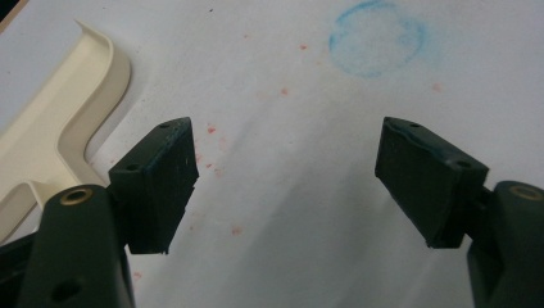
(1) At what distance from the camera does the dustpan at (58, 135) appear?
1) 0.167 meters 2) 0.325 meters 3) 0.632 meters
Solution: 1
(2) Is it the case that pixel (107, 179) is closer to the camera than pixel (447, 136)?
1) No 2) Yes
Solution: 1
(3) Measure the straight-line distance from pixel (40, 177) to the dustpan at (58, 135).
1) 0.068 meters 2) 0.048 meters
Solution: 2
